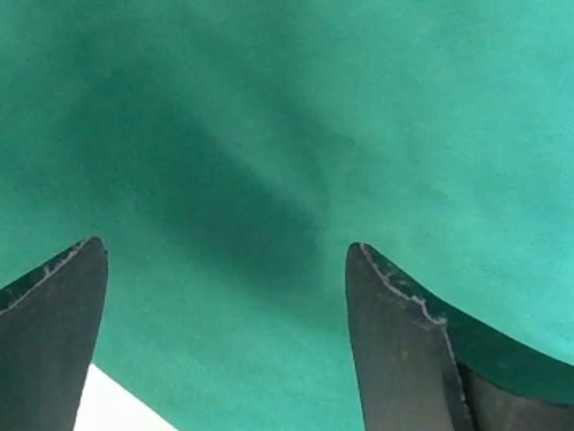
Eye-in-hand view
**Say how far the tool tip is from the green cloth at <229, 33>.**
Looks like 2.0 in.

